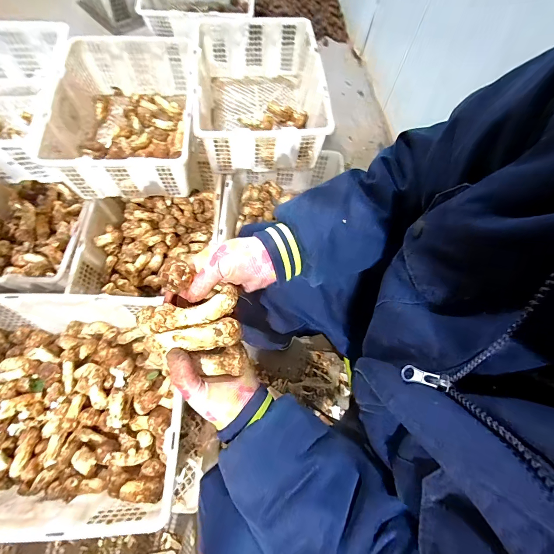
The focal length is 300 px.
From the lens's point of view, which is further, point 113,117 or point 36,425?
point 113,117

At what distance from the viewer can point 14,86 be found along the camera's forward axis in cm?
91.2

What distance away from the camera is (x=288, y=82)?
101.6 cm

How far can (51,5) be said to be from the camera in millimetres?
1265

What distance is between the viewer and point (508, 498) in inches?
5.41

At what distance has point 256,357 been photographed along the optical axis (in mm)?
818

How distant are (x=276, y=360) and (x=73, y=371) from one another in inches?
18.49

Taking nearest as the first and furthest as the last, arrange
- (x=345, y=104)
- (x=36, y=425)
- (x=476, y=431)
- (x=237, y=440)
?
1. (x=476, y=431)
2. (x=237, y=440)
3. (x=36, y=425)
4. (x=345, y=104)

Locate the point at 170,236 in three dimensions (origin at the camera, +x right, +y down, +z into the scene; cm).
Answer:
(-30.4, -11.7, 84.6)

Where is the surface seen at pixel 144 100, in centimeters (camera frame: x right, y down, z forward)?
(-39.3, -52.1, 87.1)

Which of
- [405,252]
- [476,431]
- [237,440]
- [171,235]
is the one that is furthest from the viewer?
[171,235]

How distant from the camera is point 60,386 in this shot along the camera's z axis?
56.3 centimetres

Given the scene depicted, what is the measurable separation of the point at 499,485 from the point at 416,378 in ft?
0.199

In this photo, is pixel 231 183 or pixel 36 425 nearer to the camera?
pixel 36 425

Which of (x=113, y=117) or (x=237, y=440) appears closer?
(x=237, y=440)

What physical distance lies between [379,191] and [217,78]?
0.927 meters

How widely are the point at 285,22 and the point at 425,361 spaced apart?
102.9 cm

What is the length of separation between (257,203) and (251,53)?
1.585ft

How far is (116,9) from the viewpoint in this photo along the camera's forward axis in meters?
1.268

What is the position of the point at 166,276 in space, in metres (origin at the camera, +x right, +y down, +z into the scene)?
(-0.116, -0.001, 0.311)

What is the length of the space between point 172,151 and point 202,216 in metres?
0.211

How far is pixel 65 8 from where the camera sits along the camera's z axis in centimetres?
127.8

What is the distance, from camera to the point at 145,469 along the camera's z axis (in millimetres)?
517
